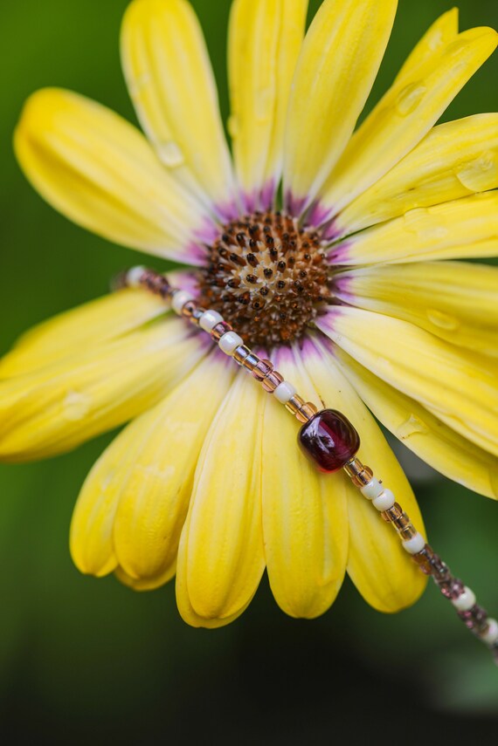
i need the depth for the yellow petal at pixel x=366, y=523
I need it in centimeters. I'd estimate 11.5 centimeters.
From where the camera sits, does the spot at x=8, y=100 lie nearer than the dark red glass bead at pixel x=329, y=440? No.
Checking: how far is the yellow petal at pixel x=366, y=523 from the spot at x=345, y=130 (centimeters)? They're about 3.9 centimeters apart.
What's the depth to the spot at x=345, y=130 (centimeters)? It's about 12.0 centimeters away.
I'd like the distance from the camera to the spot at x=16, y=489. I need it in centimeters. Depth: 16.1 centimeters.
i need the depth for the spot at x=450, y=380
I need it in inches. Roughly 4.3 inches.
